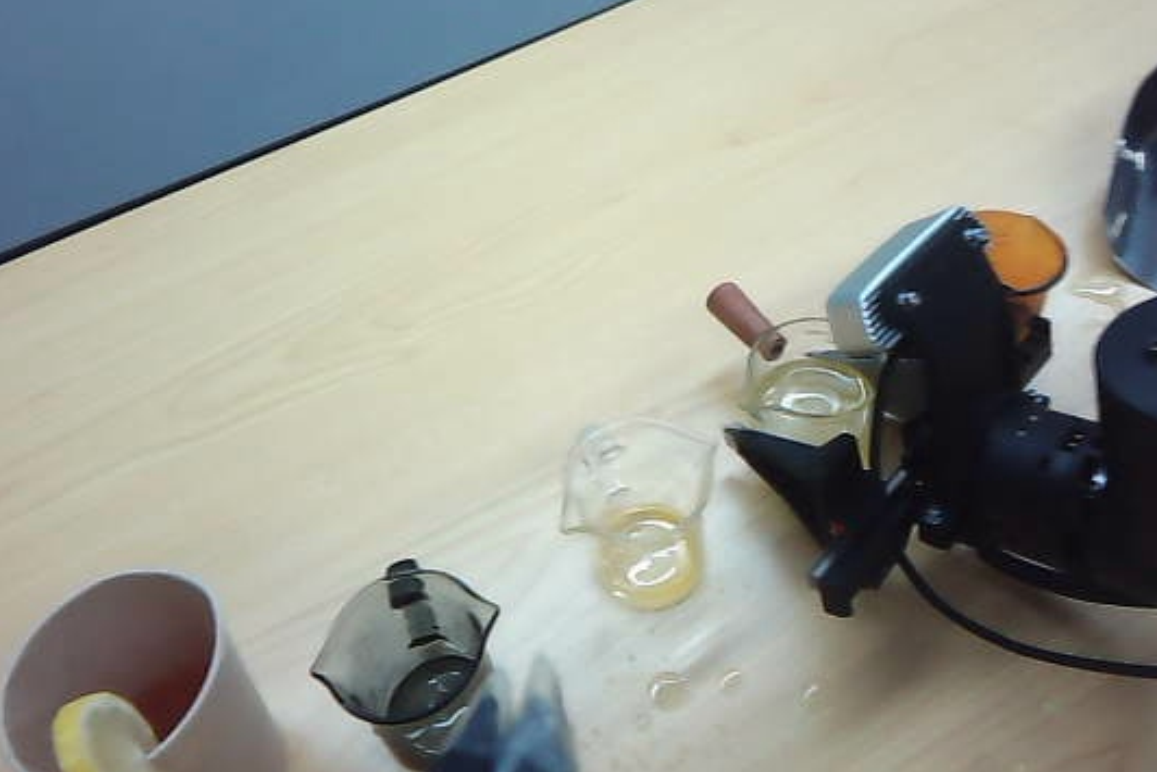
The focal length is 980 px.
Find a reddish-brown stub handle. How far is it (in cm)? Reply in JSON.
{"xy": [727, 303], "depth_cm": 48.1}
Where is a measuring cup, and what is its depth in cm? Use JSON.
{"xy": [636, 472], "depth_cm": 47.2}
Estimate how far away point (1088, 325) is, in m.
0.505
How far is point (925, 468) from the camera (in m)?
0.379
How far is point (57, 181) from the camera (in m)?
1.675
